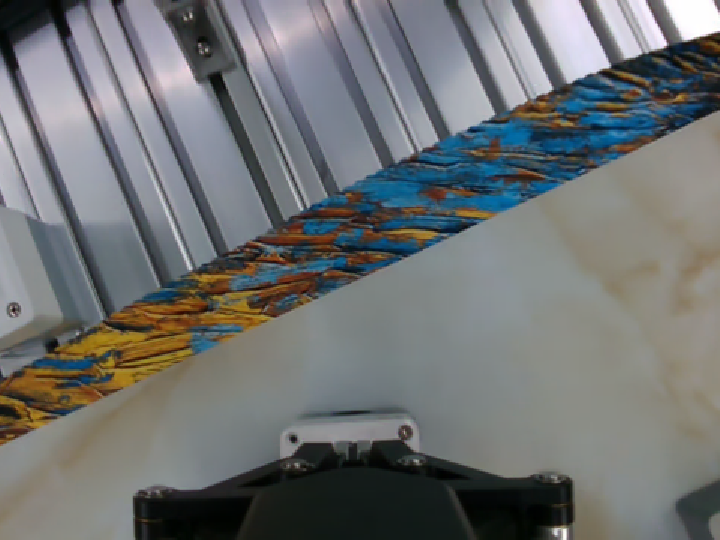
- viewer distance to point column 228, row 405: 421 mm
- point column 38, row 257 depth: 395 mm
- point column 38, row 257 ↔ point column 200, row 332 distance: 103 mm
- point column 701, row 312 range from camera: 420 mm
